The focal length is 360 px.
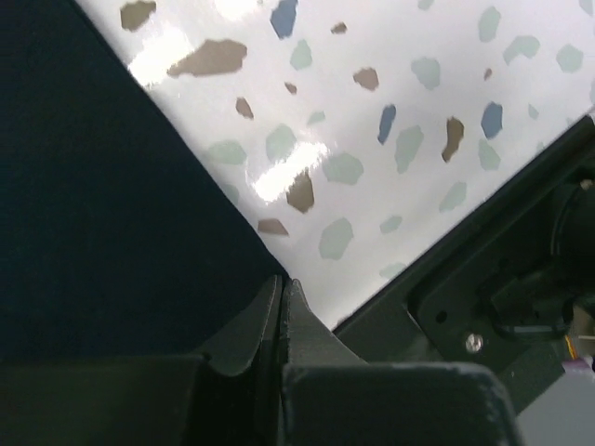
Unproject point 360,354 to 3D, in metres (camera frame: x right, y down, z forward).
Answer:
(0.028, 0.063, 0.176)

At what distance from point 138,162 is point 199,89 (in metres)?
0.035

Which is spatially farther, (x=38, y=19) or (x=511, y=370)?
(x=511, y=370)

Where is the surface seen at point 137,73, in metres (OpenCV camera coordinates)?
(-0.058, -0.053, 0.126)

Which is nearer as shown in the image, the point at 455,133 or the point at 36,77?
the point at 36,77

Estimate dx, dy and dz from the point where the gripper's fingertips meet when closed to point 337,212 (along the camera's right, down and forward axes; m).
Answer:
(0.023, -0.030, 0.010)

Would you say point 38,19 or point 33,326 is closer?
point 38,19

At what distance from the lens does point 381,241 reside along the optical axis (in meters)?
0.167

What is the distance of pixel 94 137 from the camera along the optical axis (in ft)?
0.413

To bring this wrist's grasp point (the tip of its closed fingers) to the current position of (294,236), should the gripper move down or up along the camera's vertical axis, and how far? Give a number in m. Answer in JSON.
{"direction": "up", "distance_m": 0.020}

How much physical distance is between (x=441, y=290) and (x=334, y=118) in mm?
93

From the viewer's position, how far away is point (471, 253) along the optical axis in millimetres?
170

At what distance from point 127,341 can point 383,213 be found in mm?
121

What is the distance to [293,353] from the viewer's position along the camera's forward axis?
0.076 m

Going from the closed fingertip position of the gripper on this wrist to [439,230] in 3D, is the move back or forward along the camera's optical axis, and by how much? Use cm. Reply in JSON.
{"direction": "forward", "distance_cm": 2.5}

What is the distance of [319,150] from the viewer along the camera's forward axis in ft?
0.489

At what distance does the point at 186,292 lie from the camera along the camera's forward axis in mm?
148

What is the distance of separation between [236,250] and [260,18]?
0.089 m

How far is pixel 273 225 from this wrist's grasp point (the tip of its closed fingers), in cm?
2.5

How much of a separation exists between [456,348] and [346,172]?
0.103 m

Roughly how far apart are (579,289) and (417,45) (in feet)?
0.434

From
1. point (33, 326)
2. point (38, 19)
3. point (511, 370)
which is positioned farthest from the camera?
point (511, 370)

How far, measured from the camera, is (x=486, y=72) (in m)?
0.160

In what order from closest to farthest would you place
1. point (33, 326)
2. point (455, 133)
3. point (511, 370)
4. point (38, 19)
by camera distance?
point (38, 19) → point (33, 326) → point (455, 133) → point (511, 370)

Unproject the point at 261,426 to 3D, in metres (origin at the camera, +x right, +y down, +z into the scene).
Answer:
(-0.008, 0.037, 0.066)

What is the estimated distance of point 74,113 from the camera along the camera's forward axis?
12.3 cm

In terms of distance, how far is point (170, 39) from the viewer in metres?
0.126
